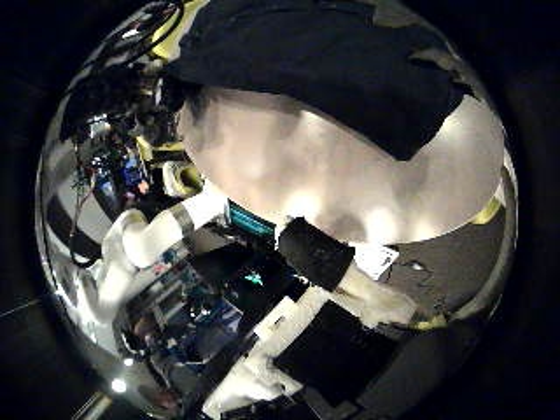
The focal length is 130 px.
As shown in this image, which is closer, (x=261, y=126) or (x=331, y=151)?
(x=331, y=151)

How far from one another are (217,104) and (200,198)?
269 millimetres

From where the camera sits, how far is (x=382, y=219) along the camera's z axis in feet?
0.479

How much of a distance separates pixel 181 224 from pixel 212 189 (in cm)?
14.8

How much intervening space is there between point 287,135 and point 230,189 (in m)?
0.176

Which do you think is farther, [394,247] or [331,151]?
[394,247]

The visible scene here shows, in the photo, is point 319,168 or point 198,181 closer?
point 319,168

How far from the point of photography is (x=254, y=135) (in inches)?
7.62

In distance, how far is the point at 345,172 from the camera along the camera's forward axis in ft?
0.495

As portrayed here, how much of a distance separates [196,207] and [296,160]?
1.032 ft

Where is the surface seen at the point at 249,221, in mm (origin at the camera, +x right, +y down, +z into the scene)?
(-81, 45, 399)

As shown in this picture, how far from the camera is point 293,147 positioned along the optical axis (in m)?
0.173

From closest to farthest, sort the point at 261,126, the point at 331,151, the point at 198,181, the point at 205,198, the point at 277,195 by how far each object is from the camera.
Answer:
the point at 331,151 < the point at 261,126 < the point at 277,195 < the point at 205,198 < the point at 198,181

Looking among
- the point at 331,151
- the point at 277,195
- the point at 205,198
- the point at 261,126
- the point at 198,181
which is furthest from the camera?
the point at 198,181

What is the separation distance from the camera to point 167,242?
0.269 metres

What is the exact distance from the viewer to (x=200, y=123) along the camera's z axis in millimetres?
243

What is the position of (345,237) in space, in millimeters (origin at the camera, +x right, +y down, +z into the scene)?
(108, 47, 188)

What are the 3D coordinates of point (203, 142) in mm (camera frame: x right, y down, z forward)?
(-166, -148, 263)

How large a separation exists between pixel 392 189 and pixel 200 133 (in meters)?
0.375

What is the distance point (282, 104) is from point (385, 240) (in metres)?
0.240

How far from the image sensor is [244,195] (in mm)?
266

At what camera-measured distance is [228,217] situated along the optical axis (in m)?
0.433

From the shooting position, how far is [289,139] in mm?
169
